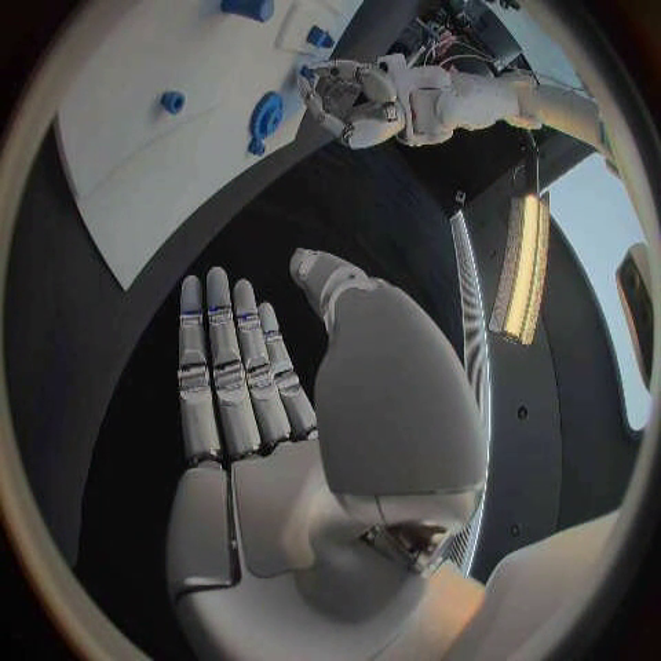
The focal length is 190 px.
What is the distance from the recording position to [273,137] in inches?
9.92

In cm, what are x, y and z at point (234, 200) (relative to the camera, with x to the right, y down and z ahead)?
(-16.7, -19.2, 28.6)

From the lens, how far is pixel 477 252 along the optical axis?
6.451ft

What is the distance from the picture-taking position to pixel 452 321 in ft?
5.791

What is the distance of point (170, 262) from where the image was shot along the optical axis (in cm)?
20.1

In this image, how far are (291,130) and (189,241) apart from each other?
26.2 centimetres

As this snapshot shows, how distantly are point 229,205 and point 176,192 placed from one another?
0.159 meters

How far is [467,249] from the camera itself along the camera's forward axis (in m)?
2.152

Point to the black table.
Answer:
(344,207)

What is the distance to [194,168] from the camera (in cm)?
14.3

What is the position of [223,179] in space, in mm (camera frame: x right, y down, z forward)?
(-144, -171, 207)

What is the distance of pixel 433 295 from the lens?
157.5cm

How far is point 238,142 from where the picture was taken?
18.2 cm
